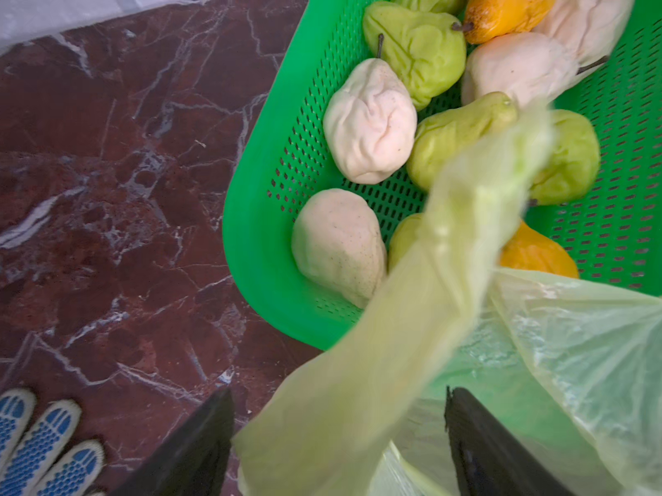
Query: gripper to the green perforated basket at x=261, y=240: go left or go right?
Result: Left
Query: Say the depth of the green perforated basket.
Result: About 17.1 cm
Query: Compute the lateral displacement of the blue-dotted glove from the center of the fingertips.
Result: Left: 24.4 cm
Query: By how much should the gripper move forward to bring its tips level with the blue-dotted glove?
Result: About 6.6 cm
